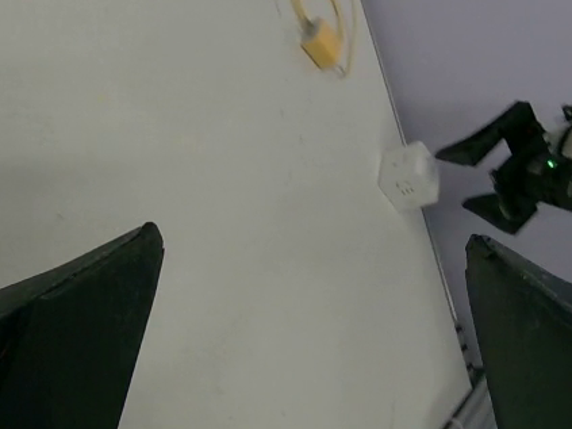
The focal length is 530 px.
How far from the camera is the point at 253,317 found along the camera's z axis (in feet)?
1.46

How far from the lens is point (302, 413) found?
18.21 inches

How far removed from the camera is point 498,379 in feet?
0.39

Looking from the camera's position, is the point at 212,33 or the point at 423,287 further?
the point at 423,287

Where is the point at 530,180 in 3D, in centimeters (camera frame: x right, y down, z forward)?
(27.0, -3.7, 56.0)

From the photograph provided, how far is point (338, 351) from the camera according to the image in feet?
1.72

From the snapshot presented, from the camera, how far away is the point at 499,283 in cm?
11.6

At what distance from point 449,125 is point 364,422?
48.1 cm

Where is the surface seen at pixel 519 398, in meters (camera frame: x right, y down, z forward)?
(0.047, 0.037, 0.105)

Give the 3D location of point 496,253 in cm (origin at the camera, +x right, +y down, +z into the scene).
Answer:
(5.0, 0.9, 12.1)

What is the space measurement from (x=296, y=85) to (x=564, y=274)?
48.2cm

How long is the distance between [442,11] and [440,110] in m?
0.15

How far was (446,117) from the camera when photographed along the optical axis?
812 millimetres

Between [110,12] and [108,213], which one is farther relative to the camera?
[110,12]

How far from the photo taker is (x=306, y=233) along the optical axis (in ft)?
1.73

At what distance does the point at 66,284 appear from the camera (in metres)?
0.10

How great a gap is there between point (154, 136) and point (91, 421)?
314 millimetres

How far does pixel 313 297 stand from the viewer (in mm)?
514

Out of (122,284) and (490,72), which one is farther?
(490,72)

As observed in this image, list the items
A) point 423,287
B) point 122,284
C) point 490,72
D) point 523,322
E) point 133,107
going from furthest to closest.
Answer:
point 490,72 → point 423,287 → point 133,107 → point 122,284 → point 523,322

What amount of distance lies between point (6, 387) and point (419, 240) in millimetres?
700

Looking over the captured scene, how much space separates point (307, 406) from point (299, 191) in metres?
0.20

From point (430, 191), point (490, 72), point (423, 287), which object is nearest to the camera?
point (430, 191)
